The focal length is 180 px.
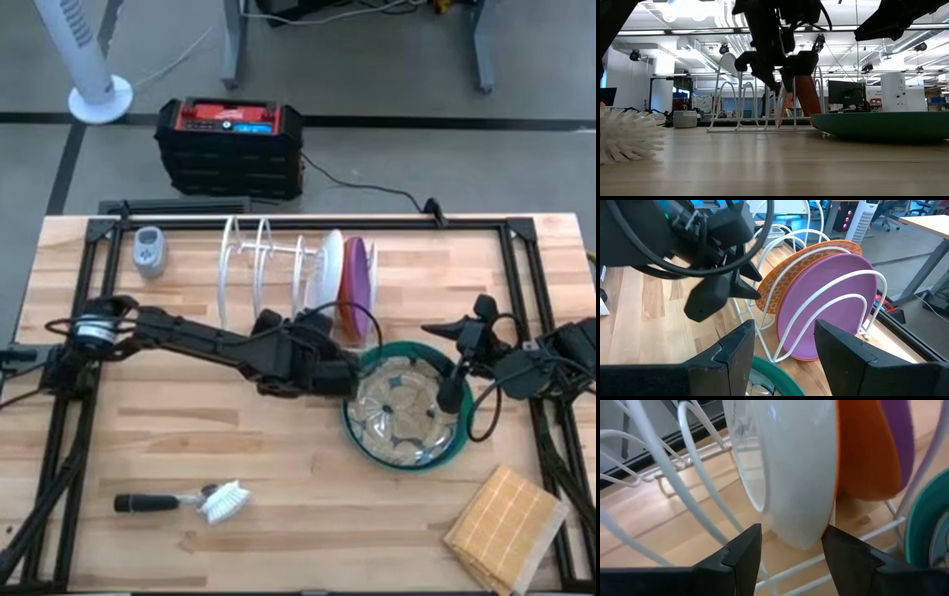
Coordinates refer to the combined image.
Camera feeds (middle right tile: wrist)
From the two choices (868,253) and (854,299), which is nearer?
(854,299)

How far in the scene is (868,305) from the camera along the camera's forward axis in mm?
318

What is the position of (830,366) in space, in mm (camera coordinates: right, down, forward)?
(27, 33, 85)

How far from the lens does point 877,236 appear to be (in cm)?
339.7

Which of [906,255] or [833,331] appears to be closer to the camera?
[833,331]

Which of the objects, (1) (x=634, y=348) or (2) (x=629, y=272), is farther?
(2) (x=629, y=272)

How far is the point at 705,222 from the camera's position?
0.208m

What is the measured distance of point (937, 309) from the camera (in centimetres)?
178.2

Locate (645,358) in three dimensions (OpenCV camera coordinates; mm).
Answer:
(-217, 105, 298)

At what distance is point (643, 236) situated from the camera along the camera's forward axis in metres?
0.136

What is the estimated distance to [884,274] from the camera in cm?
229.8

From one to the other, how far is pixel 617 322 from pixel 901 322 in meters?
1.390

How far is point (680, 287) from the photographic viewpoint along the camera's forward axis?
0.445 metres

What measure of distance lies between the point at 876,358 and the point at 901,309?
2.146 m

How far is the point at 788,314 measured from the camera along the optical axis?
0.264m

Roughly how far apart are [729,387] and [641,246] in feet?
0.435

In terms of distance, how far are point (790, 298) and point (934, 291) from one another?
7.579 ft
